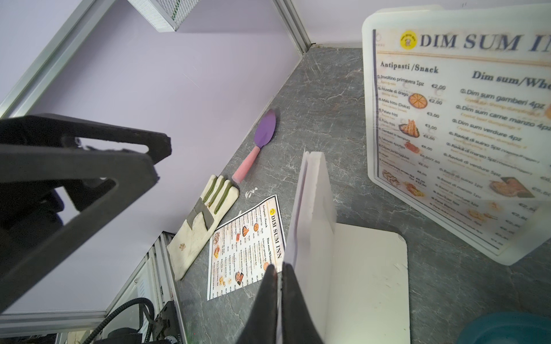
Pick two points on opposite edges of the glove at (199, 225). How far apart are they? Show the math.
Physical span ≈ 25.7 cm
Endpoints: (172, 269), (228, 180)
Span in the image = √((228 − 172)² + (269 − 180)²) = 105 px
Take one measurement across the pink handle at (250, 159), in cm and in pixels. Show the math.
Physical span ≈ 10.5 cm
Endpoints: (235, 181), (259, 147)
Span in the image = √((259 − 235)² + (181 − 147)²) = 42 px
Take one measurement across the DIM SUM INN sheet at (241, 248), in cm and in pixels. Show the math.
Physical span ≈ 14.5 cm
Endpoints: (230, 220), (255, 281)
Span in the image = √((255 − 230)² + (281 − 220)²) = 66 px
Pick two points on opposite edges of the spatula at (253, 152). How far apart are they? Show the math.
Physical span ≈ 20.3 cm
Endpoints: (238, 183), (274, 112)
Span in the image = √((274 − 238)² + (183 − 112)²) = 80 px
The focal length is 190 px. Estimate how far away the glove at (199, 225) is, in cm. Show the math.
Distance = focal length × physical span / span in the image = 190 × 25.7 / 105 = 46.5 cm
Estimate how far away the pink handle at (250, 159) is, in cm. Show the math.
Distance = focal length × physical span / span in the image = 190 × 10.5 / 42 = 47.5 cm
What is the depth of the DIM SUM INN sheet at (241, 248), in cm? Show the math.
Distance = focal length × physical span / span in the image = 190 × 14.5 / 66 = 41.7 cm
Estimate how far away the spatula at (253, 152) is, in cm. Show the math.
Distance = focal length × physical span / span in the image = 190 × 20.3 / 80 = 48.2 cm
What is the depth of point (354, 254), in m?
0.28
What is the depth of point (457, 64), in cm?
13.3
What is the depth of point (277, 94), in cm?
57.8
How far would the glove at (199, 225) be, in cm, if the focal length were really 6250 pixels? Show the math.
Distance = focal length × physical span / span in the image = 6250 × 25.7 / 105 = 1529.8 cm
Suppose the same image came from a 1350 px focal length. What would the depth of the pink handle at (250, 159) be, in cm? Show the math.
Distance = focal length × physical span / span in the image = 1350 × 10.5 / 42 = 337.5 cm
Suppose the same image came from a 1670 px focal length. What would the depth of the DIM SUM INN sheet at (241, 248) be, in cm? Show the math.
Distance = focal length × physical span / span in the image = 1670 × 14.5 / 66 = 366.9 cm
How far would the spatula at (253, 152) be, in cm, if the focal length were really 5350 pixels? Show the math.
Distance = focal length × physical span / span in the image = 5350 × 20.3 / 80 = 1357.6 cm
